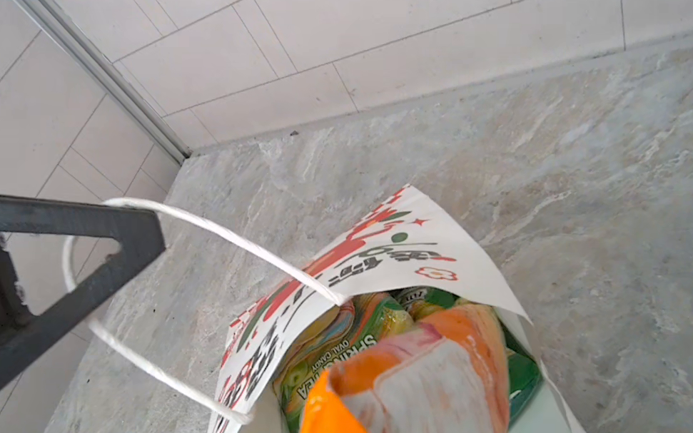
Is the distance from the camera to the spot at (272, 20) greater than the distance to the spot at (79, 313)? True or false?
true
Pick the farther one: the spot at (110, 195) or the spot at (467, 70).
the spot at (110, 195)
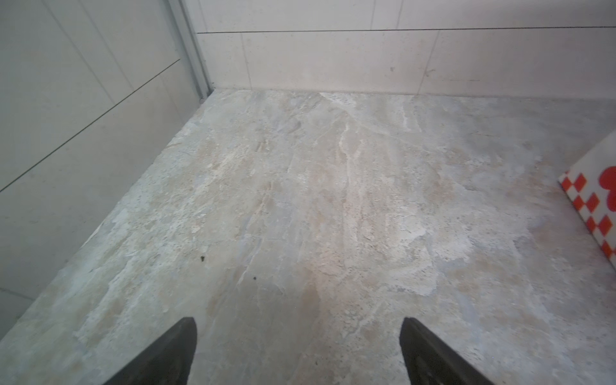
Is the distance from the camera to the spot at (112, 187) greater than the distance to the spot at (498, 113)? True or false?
false
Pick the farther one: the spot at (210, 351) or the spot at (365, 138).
the spot at (365, 138)
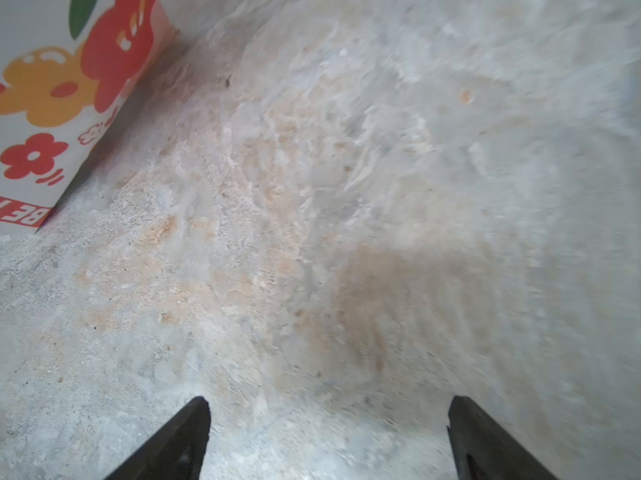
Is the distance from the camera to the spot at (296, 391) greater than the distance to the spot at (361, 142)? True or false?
false
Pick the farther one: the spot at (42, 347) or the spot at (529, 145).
the spot at (42, 347)
